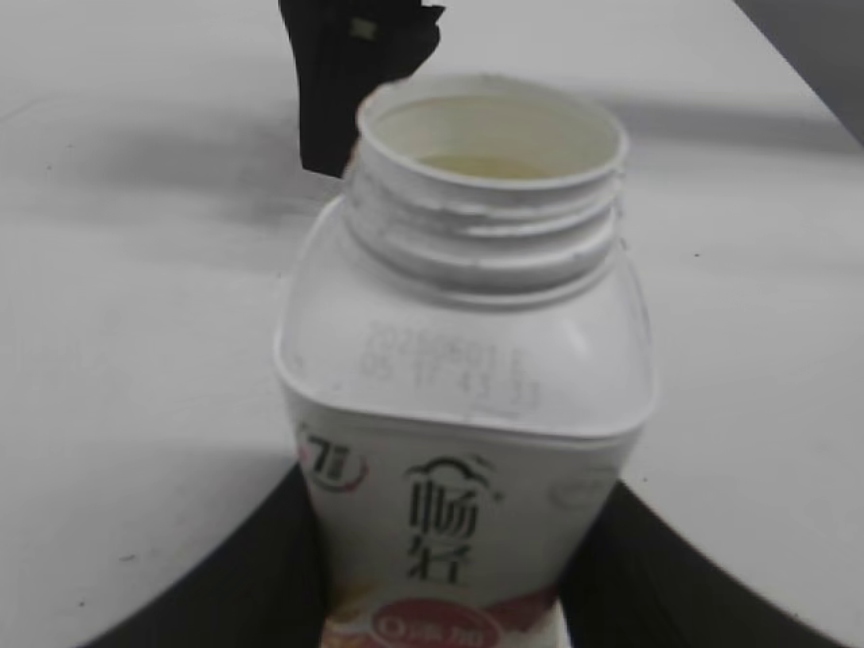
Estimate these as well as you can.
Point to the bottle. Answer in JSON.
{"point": [466, 405]}
